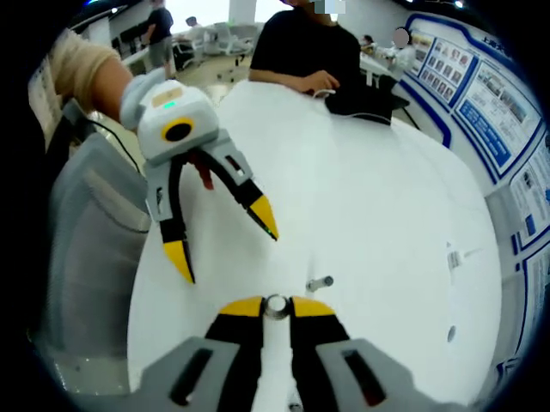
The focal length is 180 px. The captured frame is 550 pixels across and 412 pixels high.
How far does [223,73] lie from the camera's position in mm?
2195

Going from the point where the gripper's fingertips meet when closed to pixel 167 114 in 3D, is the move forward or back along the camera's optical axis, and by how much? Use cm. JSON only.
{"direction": "back", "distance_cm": 2.7}

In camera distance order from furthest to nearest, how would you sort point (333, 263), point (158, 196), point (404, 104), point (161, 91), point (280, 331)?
1. point (404, 104)
2. point (333, 263)
3. point (280, 331)
4. point (158, 196)
5. point (161, 91)

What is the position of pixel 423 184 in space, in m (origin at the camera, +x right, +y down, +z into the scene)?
(0.371, -0.071, 0.350)

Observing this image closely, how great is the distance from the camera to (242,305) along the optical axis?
0.284 feet

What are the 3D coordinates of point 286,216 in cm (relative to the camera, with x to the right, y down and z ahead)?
(1.2, 0.7, 26.2)

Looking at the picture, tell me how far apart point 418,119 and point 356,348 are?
3.393 meters

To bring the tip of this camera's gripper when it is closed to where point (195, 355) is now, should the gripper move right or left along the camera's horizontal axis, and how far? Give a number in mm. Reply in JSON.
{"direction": "left", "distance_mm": 33}

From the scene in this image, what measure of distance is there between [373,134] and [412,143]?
184 mm

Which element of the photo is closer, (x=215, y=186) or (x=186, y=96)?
(x=186, y=96)

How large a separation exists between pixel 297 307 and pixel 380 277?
8.15 inches

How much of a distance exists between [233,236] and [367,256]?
0.199 metres

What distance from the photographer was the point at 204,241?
9.05 inches

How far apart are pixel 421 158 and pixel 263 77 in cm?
56.2

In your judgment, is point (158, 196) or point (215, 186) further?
point (215, 186)

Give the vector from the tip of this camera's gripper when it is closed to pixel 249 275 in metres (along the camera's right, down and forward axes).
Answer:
(-0.040, 0.018, 0.092)

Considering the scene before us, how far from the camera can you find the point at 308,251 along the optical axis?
0.241m

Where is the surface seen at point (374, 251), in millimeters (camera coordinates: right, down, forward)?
(151, 63, 251)

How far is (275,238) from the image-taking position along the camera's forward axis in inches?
7.47

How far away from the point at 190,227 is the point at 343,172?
10.98 inches

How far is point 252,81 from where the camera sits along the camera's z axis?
1.591ft

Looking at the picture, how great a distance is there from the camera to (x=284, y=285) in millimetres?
216

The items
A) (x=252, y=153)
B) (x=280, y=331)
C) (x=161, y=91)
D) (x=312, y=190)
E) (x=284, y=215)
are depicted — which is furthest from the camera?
(x=252, y=153)

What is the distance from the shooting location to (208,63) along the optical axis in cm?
251.1

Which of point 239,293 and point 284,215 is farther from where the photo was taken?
point 284,215

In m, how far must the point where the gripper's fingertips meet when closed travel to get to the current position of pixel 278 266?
0.102

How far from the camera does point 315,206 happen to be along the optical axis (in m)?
0.276
